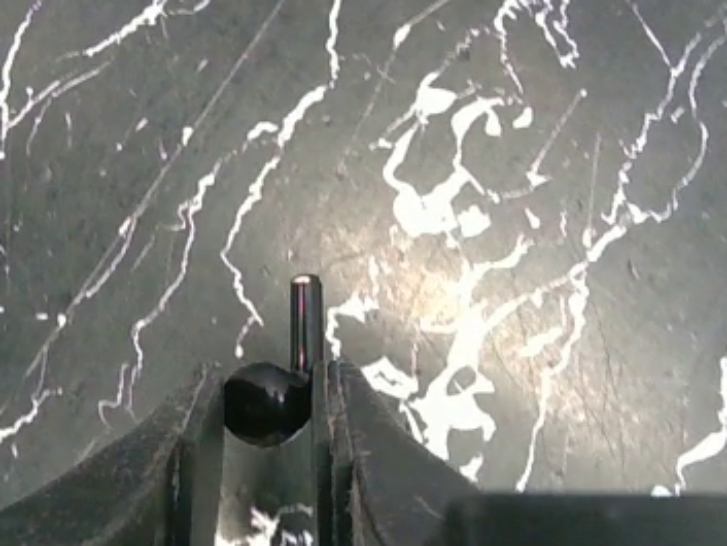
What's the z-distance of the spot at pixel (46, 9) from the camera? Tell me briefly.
It's about 21.6 cm away.

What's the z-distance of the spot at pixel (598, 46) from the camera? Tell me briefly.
It's about 22.0 cm away.

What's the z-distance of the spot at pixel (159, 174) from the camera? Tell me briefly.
It's about 21.3 cm away.

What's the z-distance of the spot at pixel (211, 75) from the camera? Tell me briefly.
It's about 21.6 cm away.

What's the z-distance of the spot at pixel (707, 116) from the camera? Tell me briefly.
It's about 21.9 cm away.

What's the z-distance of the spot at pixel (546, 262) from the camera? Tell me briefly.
It's about 21.5 cm away.

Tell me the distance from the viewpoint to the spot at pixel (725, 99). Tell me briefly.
22.0 cm.

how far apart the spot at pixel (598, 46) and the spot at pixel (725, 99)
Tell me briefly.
Straight line: 3.6 cm.

